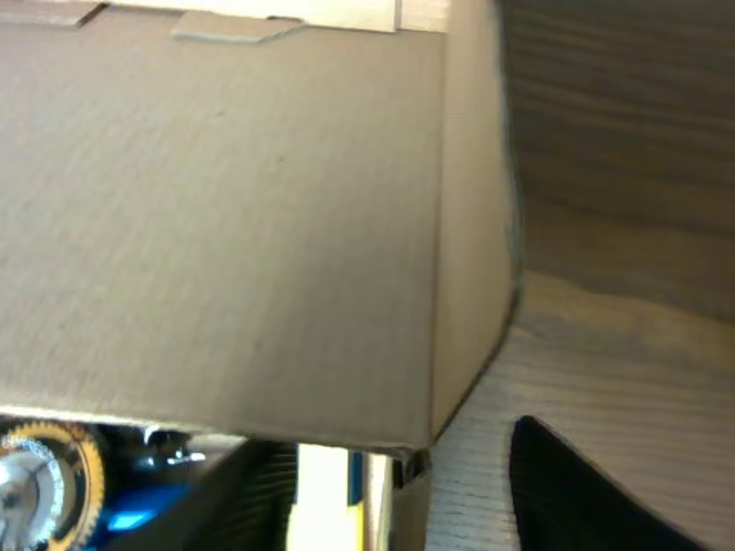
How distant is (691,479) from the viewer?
6.57 inches

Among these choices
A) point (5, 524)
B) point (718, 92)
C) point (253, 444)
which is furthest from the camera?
point (718, 92)

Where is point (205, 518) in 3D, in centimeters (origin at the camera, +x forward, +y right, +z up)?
(6.1, -1.9, -3.0)

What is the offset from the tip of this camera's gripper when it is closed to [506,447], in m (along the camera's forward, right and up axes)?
(0.077, 0.043, -0.026)

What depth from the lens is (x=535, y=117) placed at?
17.1cm

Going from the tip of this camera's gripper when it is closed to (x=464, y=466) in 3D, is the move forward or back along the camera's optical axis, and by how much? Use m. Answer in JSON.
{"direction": "forward", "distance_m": 0.078}

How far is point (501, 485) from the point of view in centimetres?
17.2

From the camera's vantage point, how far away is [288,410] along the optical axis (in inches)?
3.31

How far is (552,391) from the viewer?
170 mm

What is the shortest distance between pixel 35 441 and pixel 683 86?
23.5 centimetres

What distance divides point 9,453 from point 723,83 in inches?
10.04

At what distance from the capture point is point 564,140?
0.559 ft

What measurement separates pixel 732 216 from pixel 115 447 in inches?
8.58

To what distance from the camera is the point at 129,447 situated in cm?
15.8

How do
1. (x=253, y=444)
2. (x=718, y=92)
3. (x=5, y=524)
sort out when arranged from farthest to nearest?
(x=718, y=92), (x=5, y=524), (x=253, y=444)

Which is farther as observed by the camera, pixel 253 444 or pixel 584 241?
pixel 584 241

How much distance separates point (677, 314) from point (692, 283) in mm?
12

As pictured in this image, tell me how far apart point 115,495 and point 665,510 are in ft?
0.593

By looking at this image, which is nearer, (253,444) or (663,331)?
(253,444)

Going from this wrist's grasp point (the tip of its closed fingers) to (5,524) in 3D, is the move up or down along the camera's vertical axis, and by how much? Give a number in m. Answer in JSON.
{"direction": "down", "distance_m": 0.034}

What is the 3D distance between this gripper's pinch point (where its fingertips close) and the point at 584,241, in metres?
0.113

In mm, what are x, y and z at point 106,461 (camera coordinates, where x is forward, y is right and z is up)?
(149, -76, -54)

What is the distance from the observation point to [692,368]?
167 mm

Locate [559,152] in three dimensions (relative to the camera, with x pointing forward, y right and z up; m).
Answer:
(0.170, 0.068, 0.043)

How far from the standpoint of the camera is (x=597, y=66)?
0.556 ft

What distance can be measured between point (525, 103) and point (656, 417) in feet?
0.392
